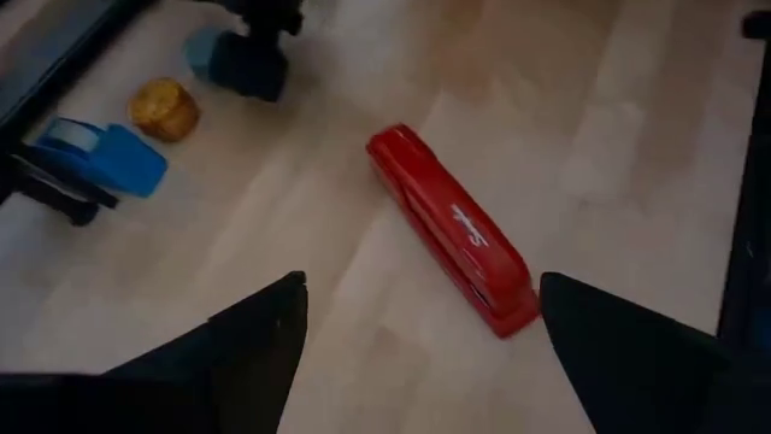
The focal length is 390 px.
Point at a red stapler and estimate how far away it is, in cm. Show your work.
Pixel: (452, 229)
Opposite edges: (380, 131), (529, 323)
Size in pixels = √((529 - 380)² + (323 - 131)²) = 243 px
Actual size ≈ 17.9 cm
Depth = focal length × actual size / size in pixels = 390 × 17.9 / 243 = 28.7 cm
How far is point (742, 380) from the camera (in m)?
0.054
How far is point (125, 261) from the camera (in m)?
0.360
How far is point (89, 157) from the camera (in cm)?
34.6
